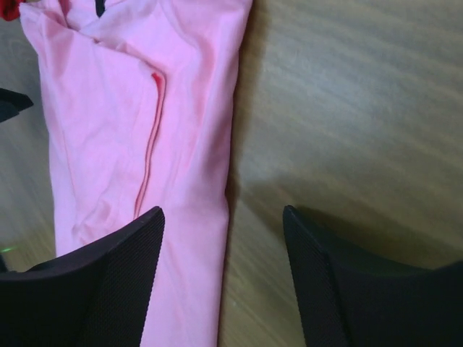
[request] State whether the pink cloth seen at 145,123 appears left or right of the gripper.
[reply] left
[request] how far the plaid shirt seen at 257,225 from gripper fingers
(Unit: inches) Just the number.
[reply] no plaid shirt in this image
